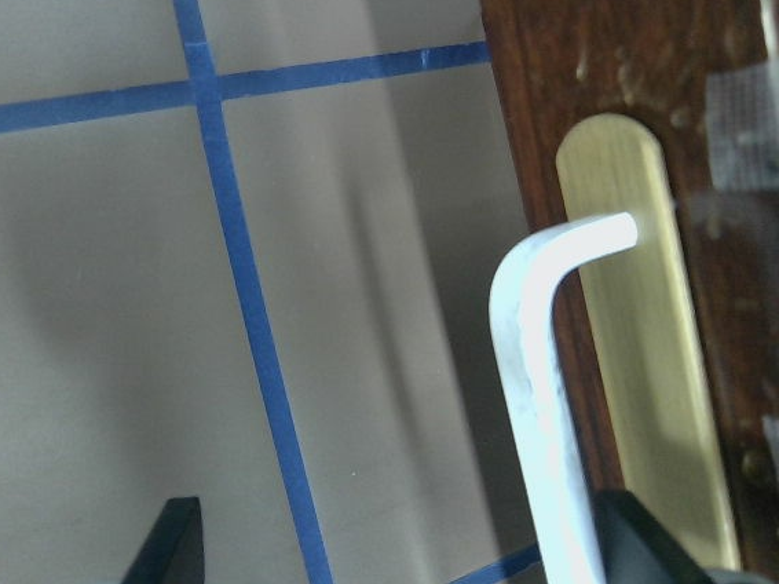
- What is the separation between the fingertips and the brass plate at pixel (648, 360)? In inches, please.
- Around 2.8 in
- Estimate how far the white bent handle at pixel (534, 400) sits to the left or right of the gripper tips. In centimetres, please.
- Right 3.0 cm
